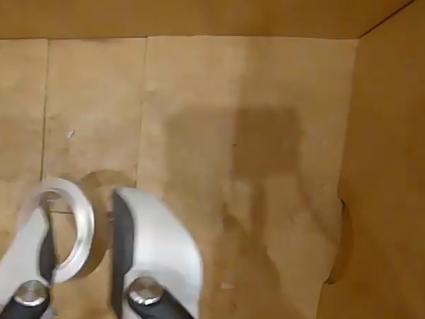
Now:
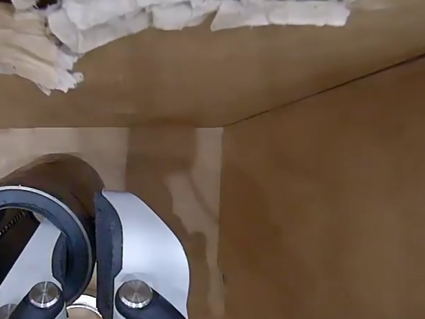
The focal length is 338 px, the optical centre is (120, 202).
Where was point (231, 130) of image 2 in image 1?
[365, 41]
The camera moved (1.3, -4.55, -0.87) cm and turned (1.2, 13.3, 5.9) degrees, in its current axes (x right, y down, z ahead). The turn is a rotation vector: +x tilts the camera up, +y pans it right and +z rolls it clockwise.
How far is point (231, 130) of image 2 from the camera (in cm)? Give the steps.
In image 1: (365, 41)
Lens distortion: too large to triangulate
Depth by eye ≈ 19.7 cm
